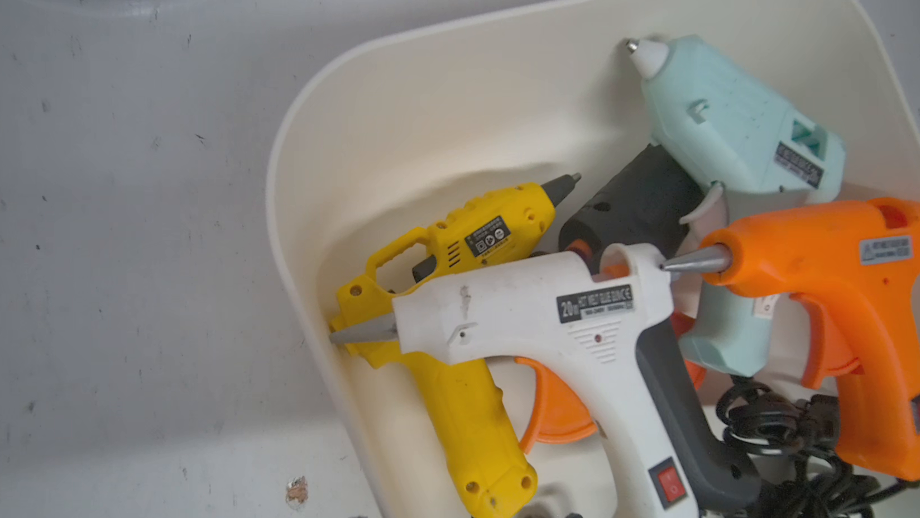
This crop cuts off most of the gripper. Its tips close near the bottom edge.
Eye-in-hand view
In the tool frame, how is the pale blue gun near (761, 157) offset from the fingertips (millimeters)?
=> Right: 144 millimeters / up: 67 millimeters / forward: 98 millimeters.
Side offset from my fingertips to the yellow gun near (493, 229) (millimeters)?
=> Right: 35 millimeters.
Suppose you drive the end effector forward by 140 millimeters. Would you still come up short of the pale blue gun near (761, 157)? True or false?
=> False.
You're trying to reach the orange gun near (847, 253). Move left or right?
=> Right.
